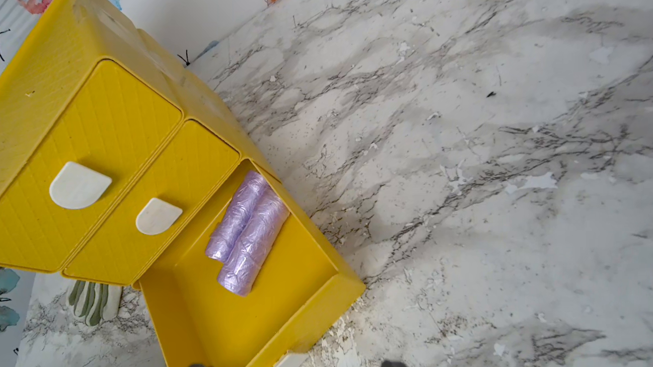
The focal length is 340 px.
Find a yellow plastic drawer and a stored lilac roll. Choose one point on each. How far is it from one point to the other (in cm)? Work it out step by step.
Yellow plastic drawer: pixel (117, 120), depth ≈ 24.7 cm
Stored lilac roll: pixel (244, 200), depth ≈ 36.7 cm
Offset in the image plane ≈ 9.7 cm
Depth offset = 36.7 - 24.7 = 12.0 cm
Distance = √(offset in the image plane² + depth offset²) = √(9.7² + 12.0²) = 15.4 cm
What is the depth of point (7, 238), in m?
0.26
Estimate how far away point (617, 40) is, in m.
0.26
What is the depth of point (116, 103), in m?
0.24
